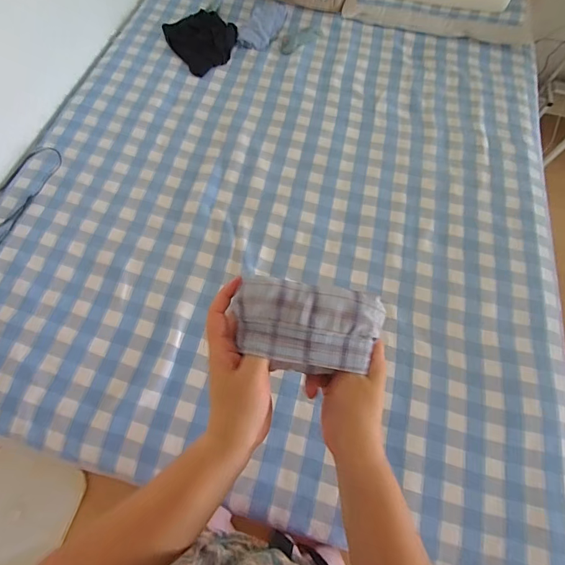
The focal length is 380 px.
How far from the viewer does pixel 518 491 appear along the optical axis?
0.834m

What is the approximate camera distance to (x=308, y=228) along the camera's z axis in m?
1.009

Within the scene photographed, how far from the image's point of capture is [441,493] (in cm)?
82.0

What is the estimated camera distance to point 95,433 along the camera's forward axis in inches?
31.77

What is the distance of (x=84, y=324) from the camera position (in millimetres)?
874

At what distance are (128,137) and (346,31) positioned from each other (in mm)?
901

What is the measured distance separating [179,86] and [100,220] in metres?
0.539

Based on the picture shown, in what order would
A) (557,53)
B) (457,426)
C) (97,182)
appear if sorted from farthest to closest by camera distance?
(557,53) → (97,182) → (457,426)

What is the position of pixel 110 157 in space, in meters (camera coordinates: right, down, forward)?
(-0.498, -0.364, 1.044)

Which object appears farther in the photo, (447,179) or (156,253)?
(447,179)

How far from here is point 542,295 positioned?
996mm

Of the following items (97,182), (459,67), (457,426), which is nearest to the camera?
(457,426)

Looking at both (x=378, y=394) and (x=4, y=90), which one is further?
(x=4, y=90)

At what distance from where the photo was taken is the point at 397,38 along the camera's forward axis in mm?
1362

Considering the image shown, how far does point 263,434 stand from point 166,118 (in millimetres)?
1048

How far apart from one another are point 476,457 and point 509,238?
21.93 inches

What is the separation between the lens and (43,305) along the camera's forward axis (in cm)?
87.9

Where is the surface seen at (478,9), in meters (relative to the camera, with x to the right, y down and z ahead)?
(0.711, -0.999, 1.322)

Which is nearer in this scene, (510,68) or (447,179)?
(447,179)

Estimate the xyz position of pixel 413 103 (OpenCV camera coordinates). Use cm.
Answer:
(43.4, -60.1, 123.9)

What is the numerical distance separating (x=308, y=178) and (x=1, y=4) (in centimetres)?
110.1

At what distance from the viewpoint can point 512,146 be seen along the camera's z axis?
1182 mm

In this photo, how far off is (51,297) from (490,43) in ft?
5.568
